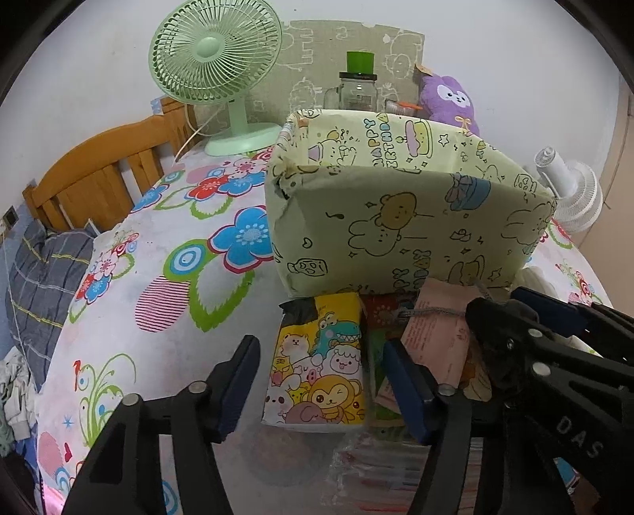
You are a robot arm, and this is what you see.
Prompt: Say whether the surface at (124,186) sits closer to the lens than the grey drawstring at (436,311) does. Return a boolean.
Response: False

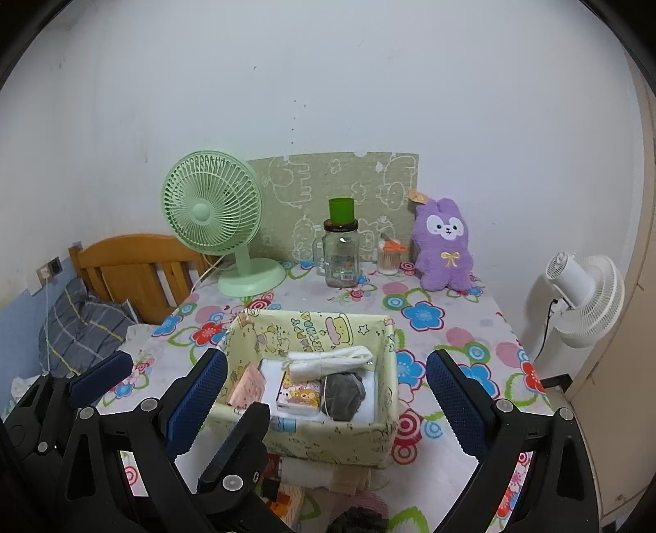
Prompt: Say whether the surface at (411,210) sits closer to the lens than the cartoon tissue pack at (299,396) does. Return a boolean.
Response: False

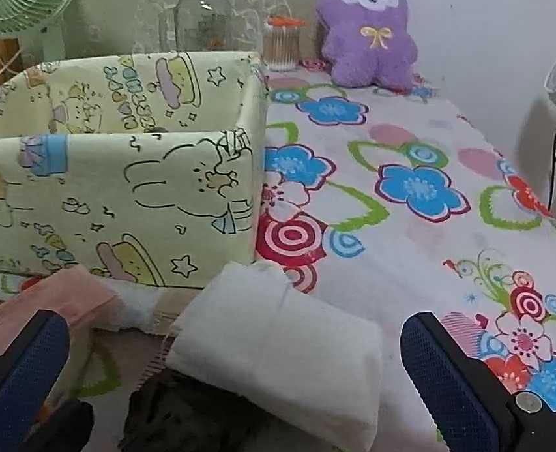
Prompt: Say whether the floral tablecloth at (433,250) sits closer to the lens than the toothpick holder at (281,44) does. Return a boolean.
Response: True

